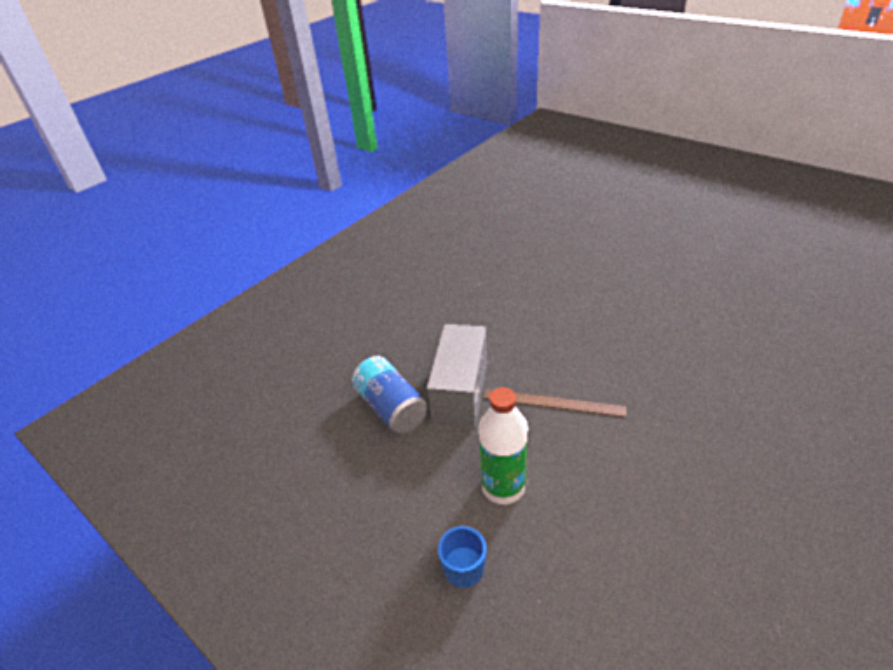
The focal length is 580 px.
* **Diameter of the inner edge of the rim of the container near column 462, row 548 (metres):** 0.050
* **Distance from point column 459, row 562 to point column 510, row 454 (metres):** 0.148
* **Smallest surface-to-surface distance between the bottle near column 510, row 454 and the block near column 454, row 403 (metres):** 0.078
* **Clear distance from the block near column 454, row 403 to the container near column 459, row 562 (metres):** 0.193
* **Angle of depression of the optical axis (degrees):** 42
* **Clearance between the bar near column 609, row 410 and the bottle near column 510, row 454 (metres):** 0.122
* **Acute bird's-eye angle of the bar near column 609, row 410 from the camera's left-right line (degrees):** 13
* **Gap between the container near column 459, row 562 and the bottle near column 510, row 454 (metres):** 0.072
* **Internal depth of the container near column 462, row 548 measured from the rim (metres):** 0.041
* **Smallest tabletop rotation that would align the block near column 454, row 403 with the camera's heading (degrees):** 14
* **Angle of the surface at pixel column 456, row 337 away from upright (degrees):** 90
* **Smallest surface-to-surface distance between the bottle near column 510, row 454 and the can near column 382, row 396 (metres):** 0.129
